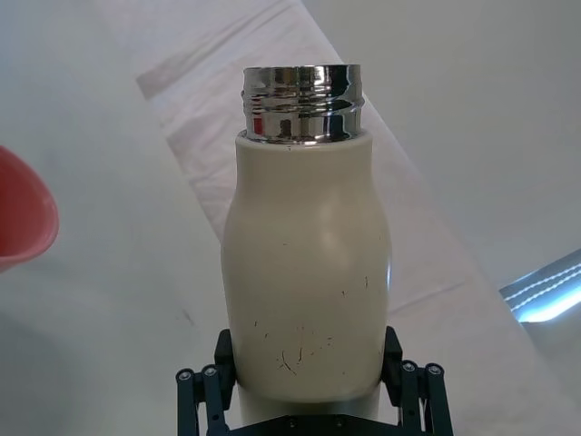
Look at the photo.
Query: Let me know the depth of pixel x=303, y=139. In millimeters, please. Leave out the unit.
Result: 112
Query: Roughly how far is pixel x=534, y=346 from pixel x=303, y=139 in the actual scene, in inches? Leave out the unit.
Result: 21.1
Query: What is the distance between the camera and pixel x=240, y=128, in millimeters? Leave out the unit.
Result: 612
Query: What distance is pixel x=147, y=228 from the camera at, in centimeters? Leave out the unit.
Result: 39.3
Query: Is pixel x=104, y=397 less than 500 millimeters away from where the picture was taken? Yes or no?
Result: Yes.
